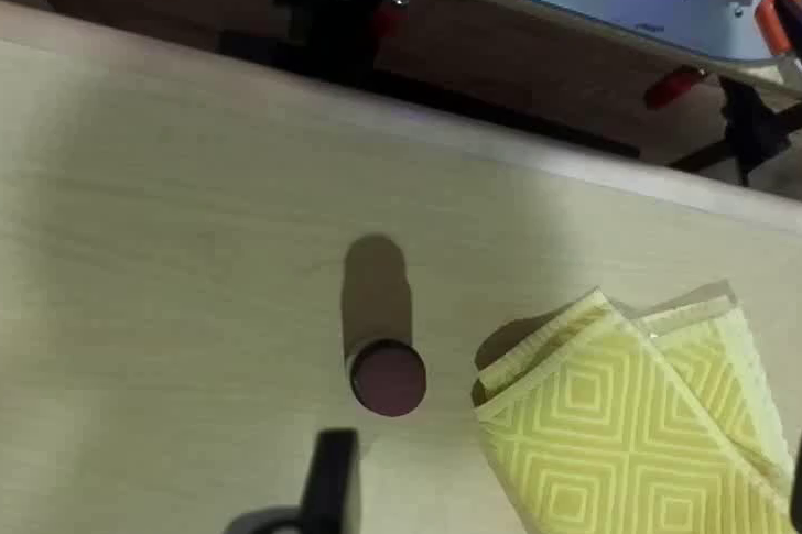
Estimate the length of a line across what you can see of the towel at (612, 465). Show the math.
True span ≈ 19.6 cm
Edge pixels: (519, 513), (766, 387)
Span in pixels = sqrt((766 - 519)^2 + (513 - 387)^2) = 277 px
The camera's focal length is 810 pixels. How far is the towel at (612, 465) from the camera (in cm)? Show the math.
Distance = focal length * true span / span in pixels = 810 * 19.6 / 277 = 57.3 cm
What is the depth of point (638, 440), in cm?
56.4
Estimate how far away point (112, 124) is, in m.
0.520
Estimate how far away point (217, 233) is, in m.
0.536
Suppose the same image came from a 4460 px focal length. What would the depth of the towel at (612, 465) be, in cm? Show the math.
Distance = focal length * true span / span in pixels = 4460 * 19.6 / 277 = 315.6 cm
